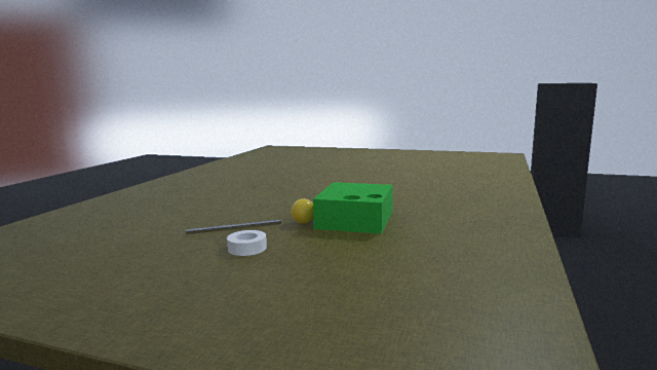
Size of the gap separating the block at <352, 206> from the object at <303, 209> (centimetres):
0.5
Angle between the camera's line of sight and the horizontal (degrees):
13
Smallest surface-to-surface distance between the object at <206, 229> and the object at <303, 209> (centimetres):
2.1
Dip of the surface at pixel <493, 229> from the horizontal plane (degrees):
0
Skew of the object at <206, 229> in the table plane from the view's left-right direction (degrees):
16
